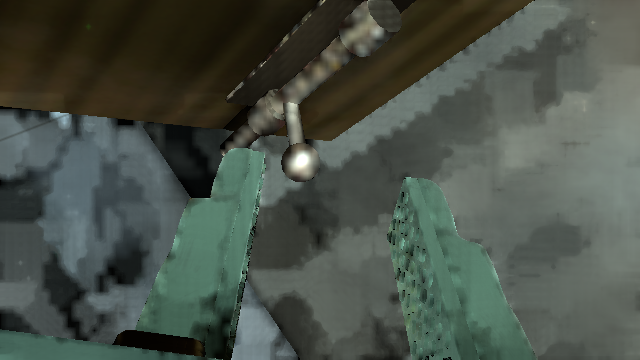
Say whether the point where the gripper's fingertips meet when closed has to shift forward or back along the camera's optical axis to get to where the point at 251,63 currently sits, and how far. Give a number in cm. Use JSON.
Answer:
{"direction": "forward", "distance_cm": 4.1}

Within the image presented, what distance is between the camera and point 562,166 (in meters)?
0.689

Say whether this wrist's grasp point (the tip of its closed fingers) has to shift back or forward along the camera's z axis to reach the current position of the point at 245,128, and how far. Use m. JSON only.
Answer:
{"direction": "forward", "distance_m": 0.068}

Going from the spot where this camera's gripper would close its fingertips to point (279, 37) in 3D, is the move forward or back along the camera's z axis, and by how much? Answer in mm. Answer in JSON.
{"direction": "forward", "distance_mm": 29}

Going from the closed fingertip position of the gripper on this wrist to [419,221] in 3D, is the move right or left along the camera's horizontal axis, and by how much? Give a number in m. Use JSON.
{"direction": "right", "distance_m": 0.021}

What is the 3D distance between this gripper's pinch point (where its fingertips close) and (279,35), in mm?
61

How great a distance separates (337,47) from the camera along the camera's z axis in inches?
6.87

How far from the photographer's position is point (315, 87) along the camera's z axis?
7.54 inches

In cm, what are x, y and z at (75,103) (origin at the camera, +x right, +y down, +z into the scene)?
(-8.8, -2.7, 19.8)

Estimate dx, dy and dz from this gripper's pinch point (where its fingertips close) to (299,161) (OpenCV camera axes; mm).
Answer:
(-9, -11, 36)

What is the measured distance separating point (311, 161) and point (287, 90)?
0.028 meters

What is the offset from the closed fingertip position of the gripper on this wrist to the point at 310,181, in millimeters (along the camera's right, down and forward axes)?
(-19, -2, 840)

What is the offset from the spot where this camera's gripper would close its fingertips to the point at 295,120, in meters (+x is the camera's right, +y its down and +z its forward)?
(-0.011, -0.025, 0.045)

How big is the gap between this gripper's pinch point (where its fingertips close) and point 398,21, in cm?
5.7

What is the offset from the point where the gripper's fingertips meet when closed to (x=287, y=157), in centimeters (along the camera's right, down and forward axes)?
(-1.4, -1.2, 3.8)

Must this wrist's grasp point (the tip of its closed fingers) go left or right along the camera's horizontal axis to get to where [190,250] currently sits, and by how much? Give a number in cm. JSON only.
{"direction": "left", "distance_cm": 2.6}

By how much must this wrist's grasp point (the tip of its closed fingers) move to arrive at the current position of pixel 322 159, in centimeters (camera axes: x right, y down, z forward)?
(0.2, -3.9, 79.6)

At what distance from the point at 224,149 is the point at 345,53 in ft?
0.270

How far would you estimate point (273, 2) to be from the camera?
164 mm
